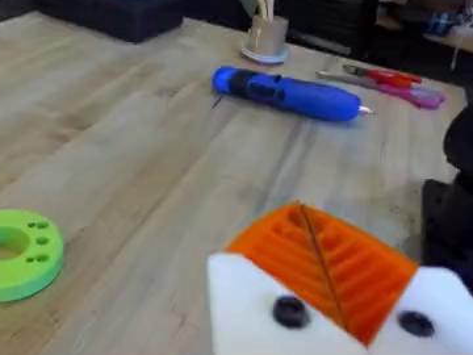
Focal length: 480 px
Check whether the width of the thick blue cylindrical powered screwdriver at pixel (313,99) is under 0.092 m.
yep
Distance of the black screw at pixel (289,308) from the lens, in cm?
11.3
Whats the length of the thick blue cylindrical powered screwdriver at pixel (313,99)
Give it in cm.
23.4
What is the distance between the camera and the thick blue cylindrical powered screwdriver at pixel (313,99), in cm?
64.2
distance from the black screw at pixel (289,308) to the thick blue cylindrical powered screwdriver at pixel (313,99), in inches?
22.4
